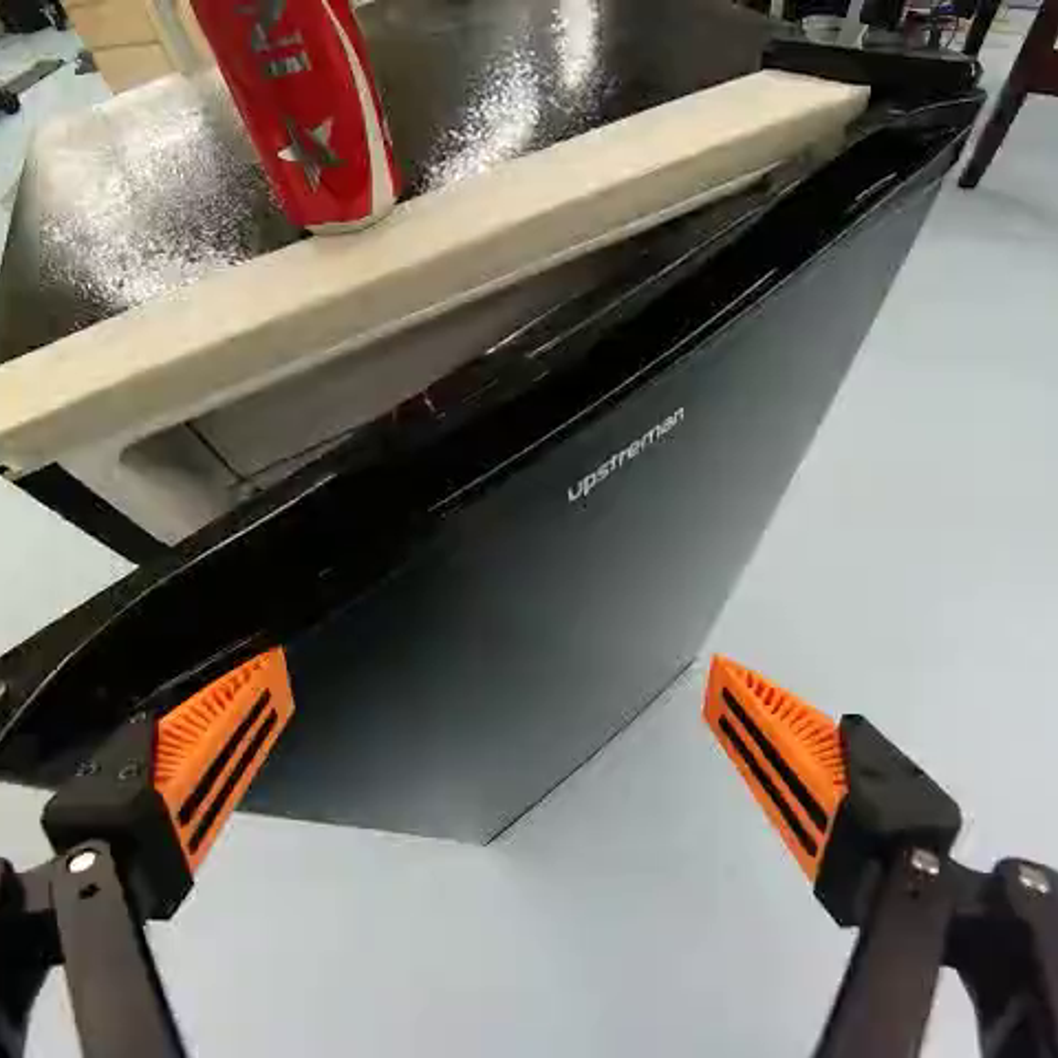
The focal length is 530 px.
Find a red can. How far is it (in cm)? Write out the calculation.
Position in the image: (309, 120)
Edge pixels: (245, 127), (367, 72)
Apparent size = √((367 − 245)² + (127 − 72)²) = 134 px
Physical size ≈ 5.3 cm
Distance from the camera = focal length × physical size ÷ apparent size = 530 × 5.3 ÷ 134 = 21.0 cm
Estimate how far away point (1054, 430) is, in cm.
103.3
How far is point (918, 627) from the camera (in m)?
0.88
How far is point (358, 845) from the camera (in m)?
0.84
